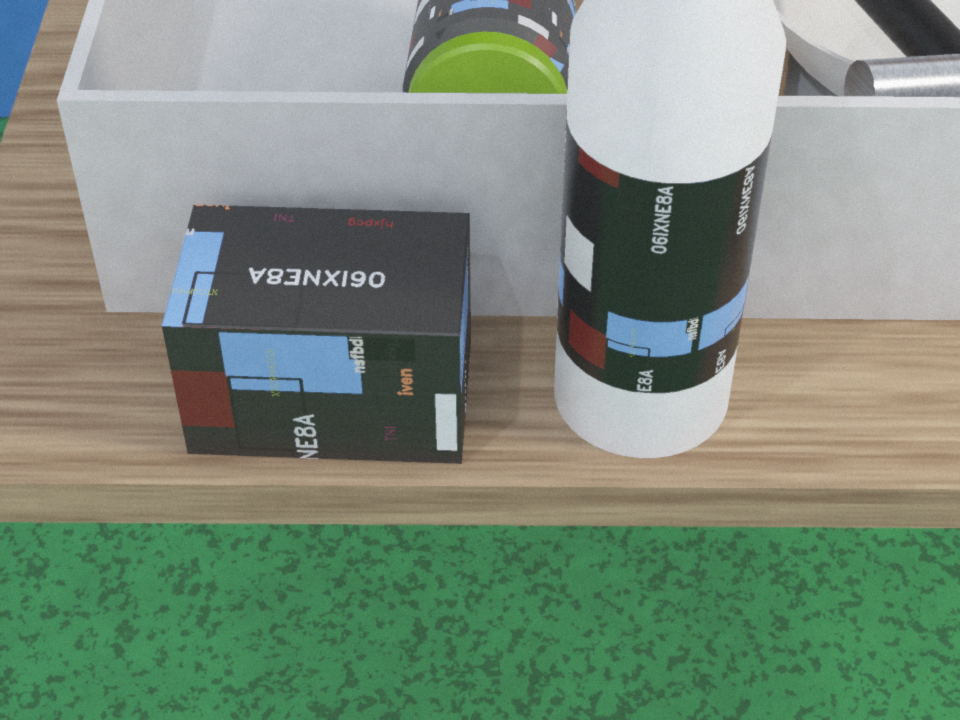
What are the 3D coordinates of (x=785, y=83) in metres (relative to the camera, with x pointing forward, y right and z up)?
(0.823, 0.155, 0.140)

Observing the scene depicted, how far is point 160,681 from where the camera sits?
161.7 cm

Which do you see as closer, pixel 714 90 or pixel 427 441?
pixel 714 90

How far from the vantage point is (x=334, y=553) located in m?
1.73

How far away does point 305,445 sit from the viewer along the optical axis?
675mm

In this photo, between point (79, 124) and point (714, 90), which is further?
point (79, 124)

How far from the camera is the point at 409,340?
0.63 meters

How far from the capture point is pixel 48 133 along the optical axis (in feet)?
2.73

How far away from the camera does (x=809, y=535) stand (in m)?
1.74

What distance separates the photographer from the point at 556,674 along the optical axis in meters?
1.62

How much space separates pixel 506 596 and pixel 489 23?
1.06 metres

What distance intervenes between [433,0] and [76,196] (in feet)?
0.67

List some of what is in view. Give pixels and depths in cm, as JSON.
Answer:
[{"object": "box", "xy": [322, 333], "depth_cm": 62.6}]

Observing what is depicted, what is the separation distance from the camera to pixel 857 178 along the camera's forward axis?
0.68 m

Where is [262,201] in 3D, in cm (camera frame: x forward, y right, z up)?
(69.3, -9.3, 6.8)

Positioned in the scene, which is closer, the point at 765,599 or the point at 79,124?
the point at 79,124

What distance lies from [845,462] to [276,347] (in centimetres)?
24.2

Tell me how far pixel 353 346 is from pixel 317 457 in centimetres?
7.0
